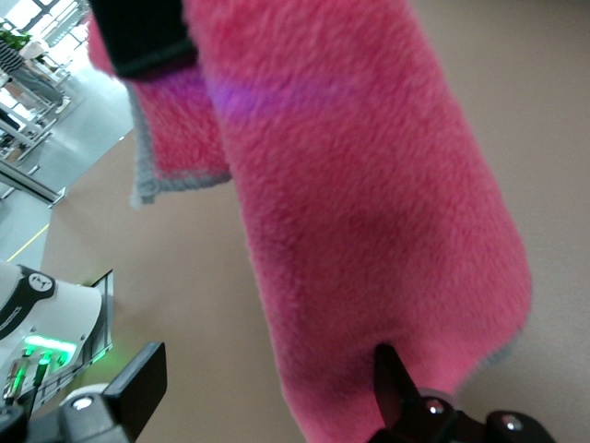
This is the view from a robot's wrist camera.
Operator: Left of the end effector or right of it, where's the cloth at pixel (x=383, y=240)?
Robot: right
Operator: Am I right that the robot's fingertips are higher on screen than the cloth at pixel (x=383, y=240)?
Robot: no
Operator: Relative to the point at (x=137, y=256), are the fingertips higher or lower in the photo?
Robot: lower
